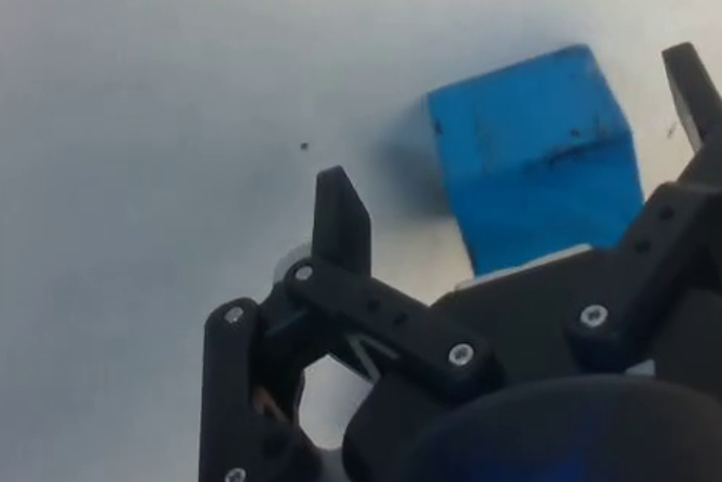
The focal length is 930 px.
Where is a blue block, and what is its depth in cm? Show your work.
Pixel: (536, 153)
Edge pixels: (442, 182), (630, 135)
Size in pixels = √((630 − 442)² + (182 − 135)²) = 194 px
Real size ≈ 4.9 cm
Depth = focal length × real size ÷ size in pixels = 930 × 4.9 ÷ 194 = 23.5 cm
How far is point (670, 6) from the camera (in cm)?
27.0
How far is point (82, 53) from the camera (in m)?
0.268
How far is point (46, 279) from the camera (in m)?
0.315
